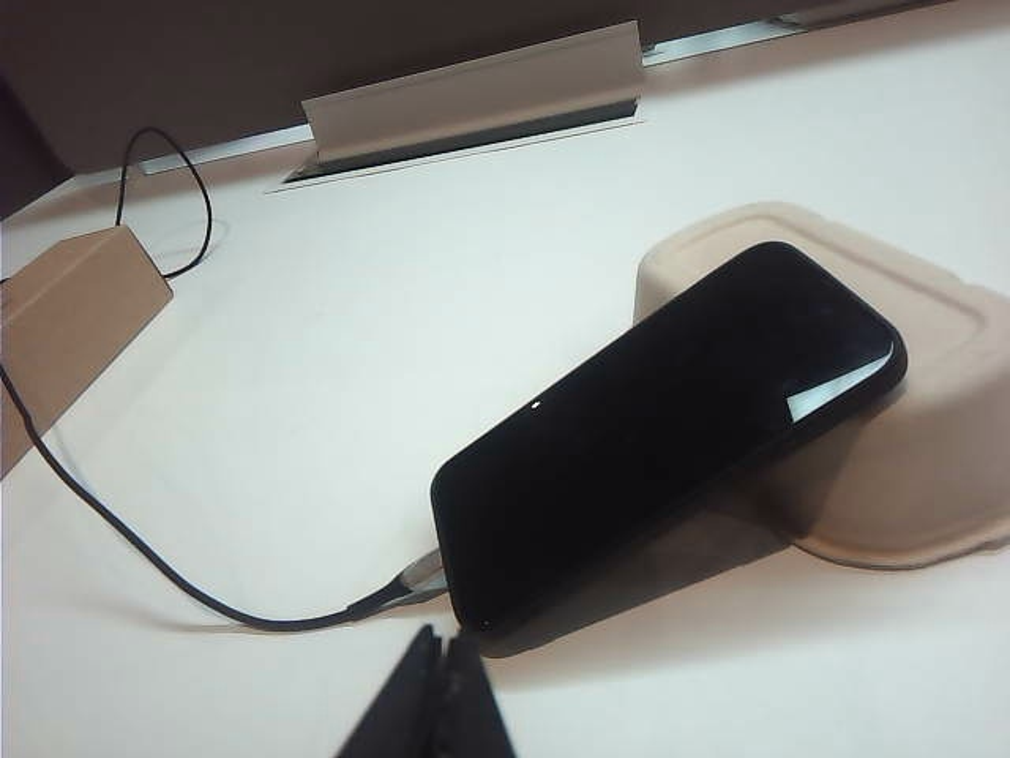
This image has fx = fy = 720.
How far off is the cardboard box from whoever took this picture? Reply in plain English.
19.8 inches or so.

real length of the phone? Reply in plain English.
About 6.4 inches.

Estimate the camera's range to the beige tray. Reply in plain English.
8.6 inches, roughly.

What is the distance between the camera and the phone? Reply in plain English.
9.1 inches from the camera.

